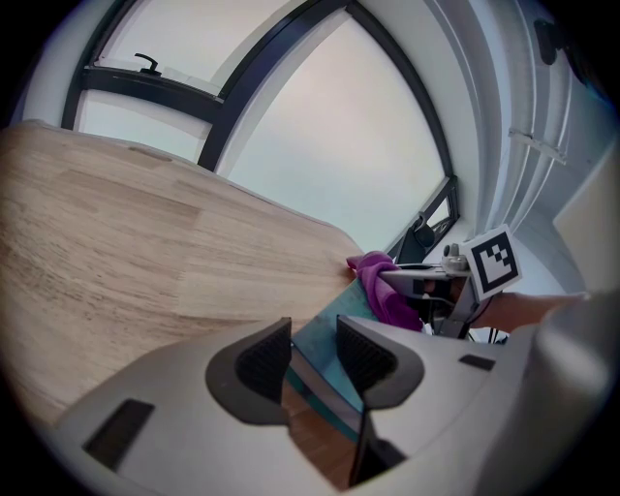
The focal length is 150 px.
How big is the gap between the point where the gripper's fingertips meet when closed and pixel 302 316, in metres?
0.04

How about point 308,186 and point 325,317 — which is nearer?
point 325,317

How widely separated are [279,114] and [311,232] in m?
0.60

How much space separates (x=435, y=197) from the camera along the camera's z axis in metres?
1.09

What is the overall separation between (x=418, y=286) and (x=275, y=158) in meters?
0.75

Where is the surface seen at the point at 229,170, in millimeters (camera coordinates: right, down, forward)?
(-393, -367, 605)

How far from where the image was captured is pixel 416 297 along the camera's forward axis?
0.16 m

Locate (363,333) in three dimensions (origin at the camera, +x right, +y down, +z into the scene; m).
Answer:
(0.032, 0.053, 0.079)

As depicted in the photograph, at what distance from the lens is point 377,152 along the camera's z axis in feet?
2.48

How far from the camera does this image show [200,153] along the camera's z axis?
1.543 ft

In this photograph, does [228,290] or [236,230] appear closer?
[228,290]

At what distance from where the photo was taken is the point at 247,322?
0.11 meters

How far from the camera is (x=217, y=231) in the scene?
0.17m

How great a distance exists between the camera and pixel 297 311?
0.483 ft

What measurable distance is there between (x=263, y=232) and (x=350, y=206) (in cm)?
84.2

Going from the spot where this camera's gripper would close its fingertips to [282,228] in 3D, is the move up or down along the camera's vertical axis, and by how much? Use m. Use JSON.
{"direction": "up", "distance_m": 0.090}

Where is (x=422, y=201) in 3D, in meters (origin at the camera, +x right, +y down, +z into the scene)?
(1.055, -0.433, 1.145)

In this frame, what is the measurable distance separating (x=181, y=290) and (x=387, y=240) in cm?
152.1

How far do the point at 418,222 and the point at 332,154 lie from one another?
65.2 cm

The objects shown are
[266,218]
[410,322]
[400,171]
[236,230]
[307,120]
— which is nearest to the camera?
[410,322]

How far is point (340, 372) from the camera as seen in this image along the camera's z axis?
9.7 cm

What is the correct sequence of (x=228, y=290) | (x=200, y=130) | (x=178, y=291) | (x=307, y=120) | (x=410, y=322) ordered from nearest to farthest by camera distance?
(x=178, y=291)
(x=228, y=290)
(x=410, y=322)
(x=200, y=130)
(x=307, y=120)

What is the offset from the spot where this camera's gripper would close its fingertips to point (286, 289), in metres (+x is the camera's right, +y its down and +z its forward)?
(-0.036, -0.005, 0.053)

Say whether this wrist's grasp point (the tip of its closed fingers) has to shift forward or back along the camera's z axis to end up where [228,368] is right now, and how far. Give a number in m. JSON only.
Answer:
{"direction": "back", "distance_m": 0.066}

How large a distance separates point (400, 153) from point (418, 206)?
623 millimetres

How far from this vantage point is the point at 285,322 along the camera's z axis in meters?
0.10

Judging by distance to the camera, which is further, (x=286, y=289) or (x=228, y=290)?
(x=286, y=289)
